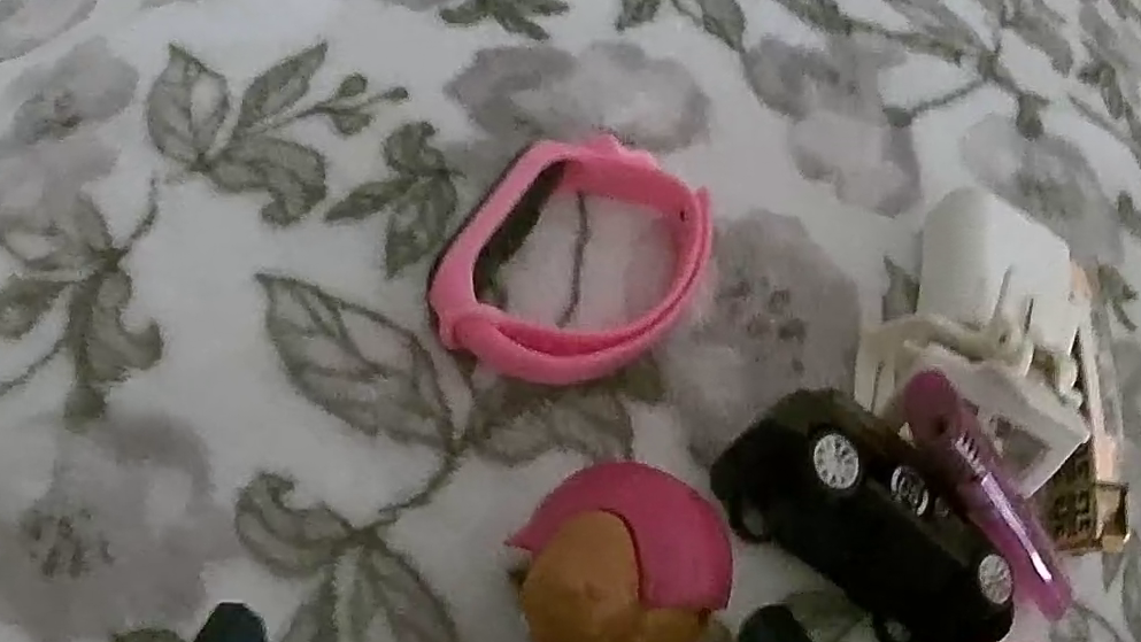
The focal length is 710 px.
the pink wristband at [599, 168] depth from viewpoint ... 0.152 m
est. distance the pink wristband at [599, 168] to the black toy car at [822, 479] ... 0.085 m
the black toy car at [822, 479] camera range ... 0.113 m
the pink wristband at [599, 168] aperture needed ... 0.046 m
